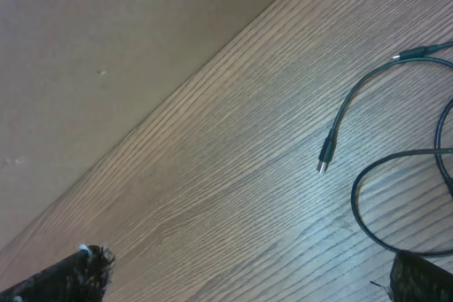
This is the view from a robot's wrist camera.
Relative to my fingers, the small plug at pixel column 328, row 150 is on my right.
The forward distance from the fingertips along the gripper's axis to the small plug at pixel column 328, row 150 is 23.0 cm.
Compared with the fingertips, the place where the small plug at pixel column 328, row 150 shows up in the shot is higher.
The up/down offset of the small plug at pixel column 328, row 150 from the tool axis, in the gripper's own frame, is 5.6 cm down.
